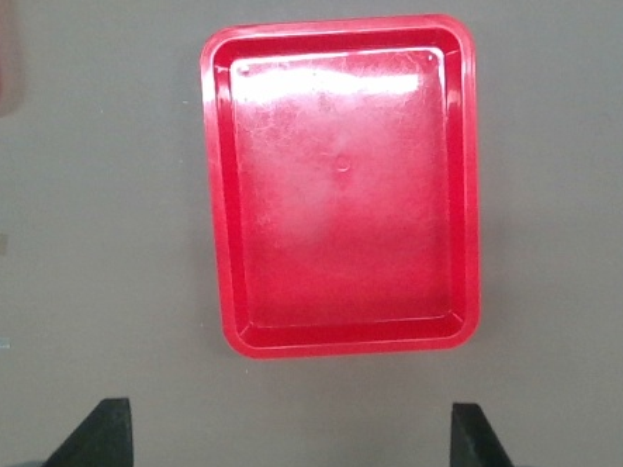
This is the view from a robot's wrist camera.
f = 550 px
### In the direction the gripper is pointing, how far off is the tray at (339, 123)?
409 millimetres

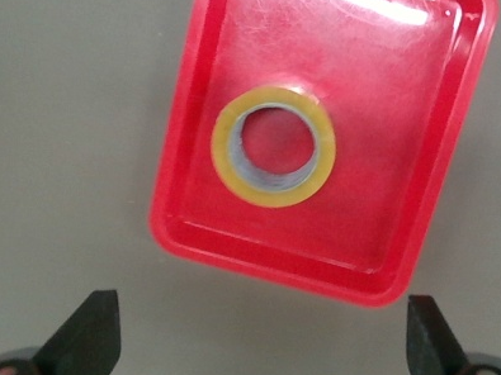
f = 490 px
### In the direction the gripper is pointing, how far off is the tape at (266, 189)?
307 millimetres

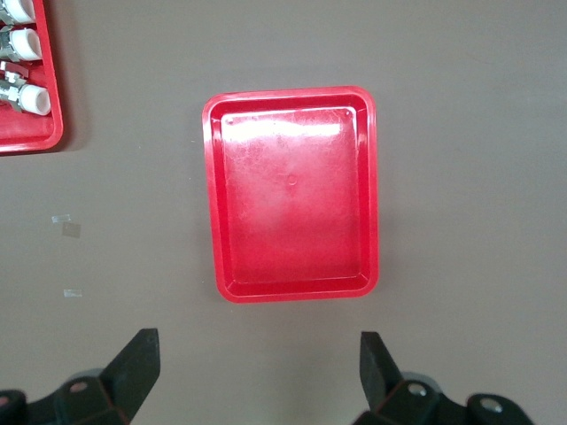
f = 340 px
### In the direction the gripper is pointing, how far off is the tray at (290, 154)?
407 millimetres

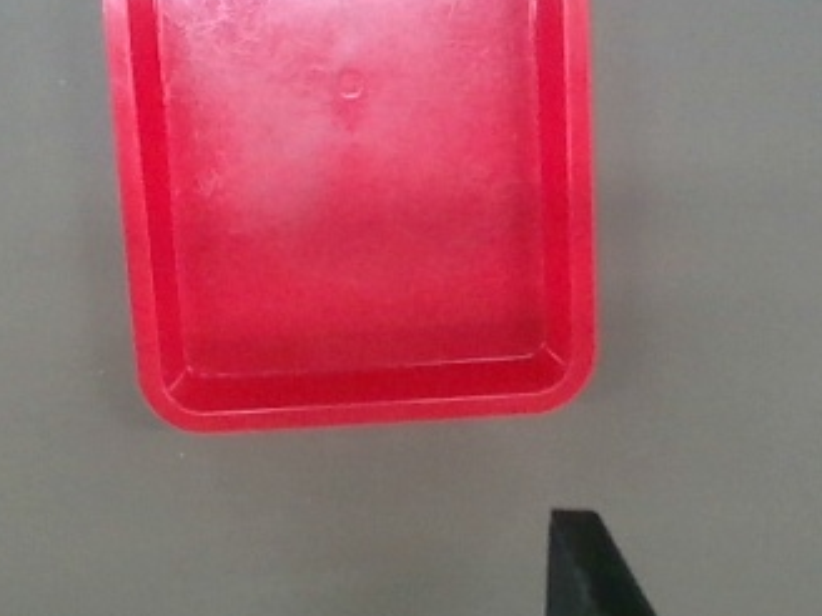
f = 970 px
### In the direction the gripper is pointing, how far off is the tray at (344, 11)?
410 millimetres

